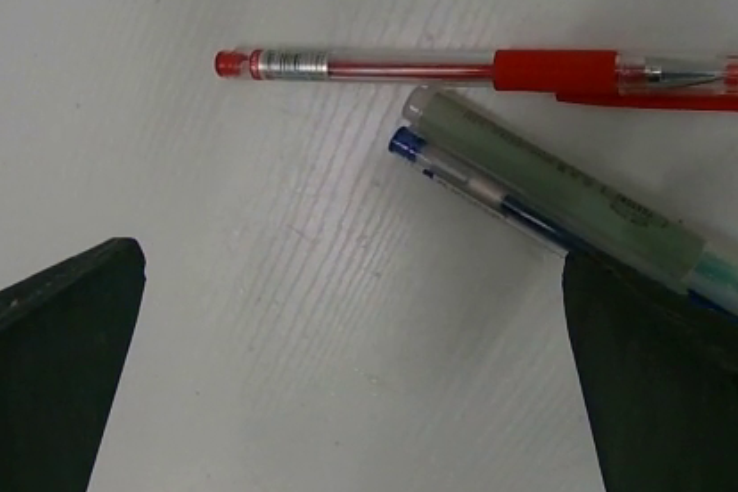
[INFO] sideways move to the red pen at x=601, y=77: 5.9 centimeters right
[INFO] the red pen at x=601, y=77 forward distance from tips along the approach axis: 4.2 centimeters
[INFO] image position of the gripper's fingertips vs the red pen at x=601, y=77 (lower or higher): lower
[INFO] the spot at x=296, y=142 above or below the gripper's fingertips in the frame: above
